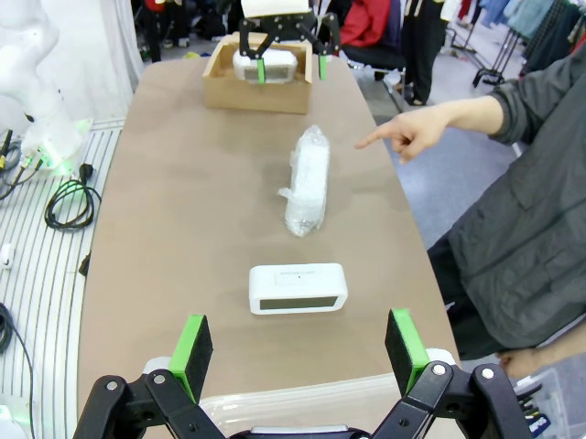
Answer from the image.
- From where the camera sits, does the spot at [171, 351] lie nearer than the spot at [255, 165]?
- yes
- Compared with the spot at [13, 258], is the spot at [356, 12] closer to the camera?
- no
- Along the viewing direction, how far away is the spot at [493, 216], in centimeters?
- I'd estimate 59.4 cm.
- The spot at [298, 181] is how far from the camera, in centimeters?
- I'd say 53.7 cm.
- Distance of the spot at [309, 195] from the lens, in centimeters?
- 52.6 cm.
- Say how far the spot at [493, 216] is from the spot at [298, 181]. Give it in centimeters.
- Around 40.5 cm.
